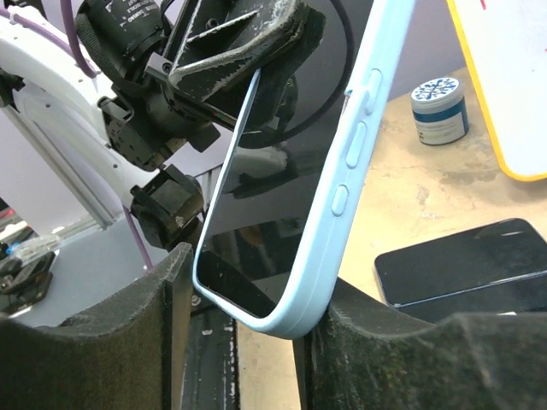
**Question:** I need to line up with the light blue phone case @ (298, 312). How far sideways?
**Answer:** It's 1.4 centimetres right.

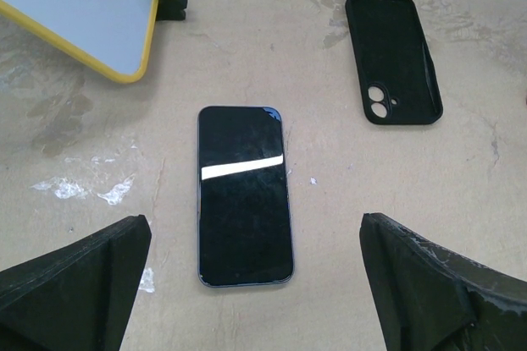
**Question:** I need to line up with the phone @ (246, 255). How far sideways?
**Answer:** It's 1.3 centimetres left.

